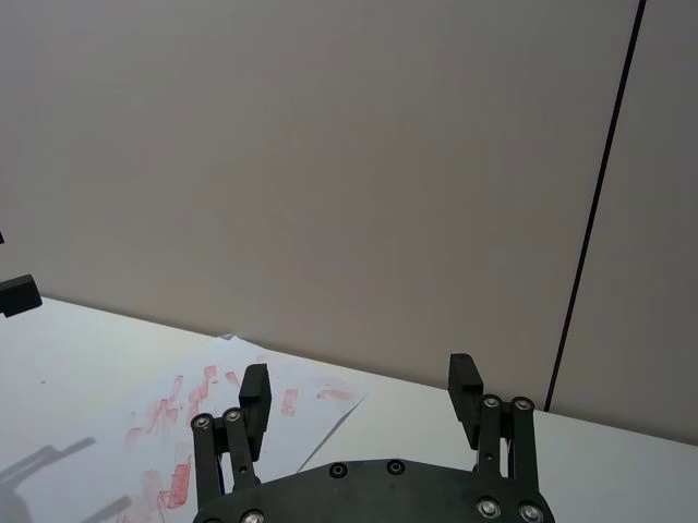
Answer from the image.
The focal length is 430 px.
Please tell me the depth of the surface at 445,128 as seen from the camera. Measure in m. 0.363 meters
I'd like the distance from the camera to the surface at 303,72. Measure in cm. 38.5 centimeters
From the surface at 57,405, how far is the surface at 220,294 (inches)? 7.7 inches
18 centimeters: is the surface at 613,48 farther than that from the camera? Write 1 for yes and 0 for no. 1
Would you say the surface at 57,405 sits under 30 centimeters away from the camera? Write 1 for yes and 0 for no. 0
